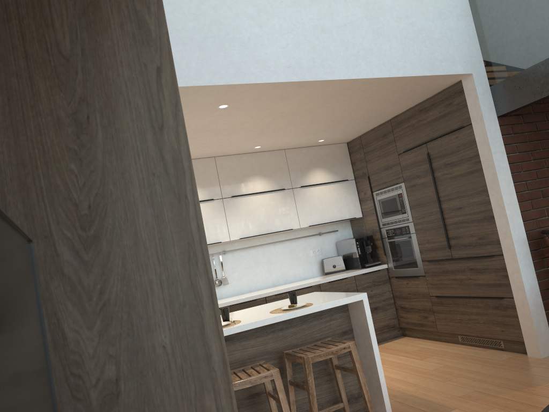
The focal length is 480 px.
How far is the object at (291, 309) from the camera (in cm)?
326.3
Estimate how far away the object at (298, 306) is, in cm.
318.4
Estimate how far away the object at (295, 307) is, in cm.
322.6
